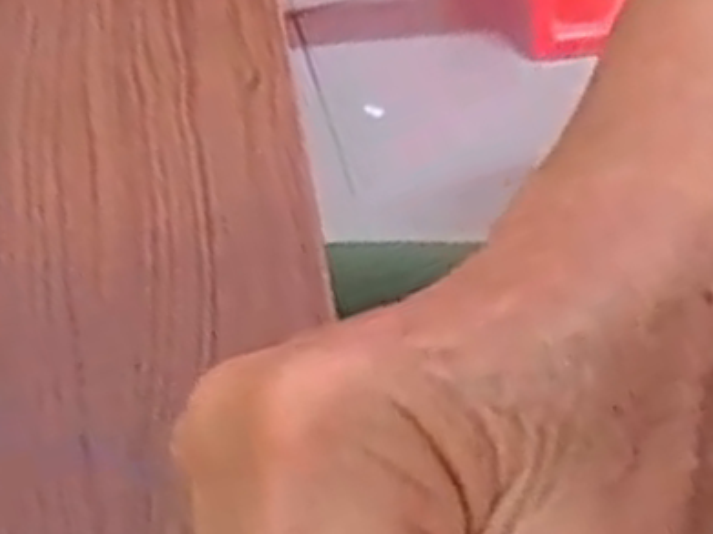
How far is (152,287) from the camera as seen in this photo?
1.106ft

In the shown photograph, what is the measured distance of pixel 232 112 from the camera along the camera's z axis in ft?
1.205

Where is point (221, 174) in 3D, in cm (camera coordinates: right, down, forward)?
(-3.5, -2.4, 35.6)

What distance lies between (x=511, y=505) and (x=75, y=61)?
0.807ft

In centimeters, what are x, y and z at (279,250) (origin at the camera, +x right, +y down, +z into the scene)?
(-1.9, -0.4, 34.1)

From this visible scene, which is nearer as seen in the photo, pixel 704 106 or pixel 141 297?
pixel 704 106

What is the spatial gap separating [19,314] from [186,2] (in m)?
0.107

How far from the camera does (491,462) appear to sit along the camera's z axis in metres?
0.165

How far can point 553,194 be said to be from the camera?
219 mm

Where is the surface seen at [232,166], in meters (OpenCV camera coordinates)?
(-0.032, -0.026, 0.357)

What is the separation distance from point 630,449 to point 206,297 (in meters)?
0.177

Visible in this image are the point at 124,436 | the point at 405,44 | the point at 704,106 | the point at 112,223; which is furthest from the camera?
the point at 405,44

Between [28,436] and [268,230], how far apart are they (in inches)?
3.10

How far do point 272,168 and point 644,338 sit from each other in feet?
0.616

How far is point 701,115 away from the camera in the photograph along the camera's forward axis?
21.9 cm

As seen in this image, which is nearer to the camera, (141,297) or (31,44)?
(141,297)

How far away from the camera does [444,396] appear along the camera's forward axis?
0.165 meters

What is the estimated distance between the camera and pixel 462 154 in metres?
1.039

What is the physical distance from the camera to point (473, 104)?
1.075 metres

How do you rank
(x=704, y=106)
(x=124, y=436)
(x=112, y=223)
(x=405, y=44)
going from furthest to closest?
(x=405, y=44)
(x=112, y=223)
(x=124, y=436)
(x=704, y=106)

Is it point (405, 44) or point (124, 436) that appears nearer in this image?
point (124, 436)

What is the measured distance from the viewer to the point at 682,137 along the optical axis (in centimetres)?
21.7
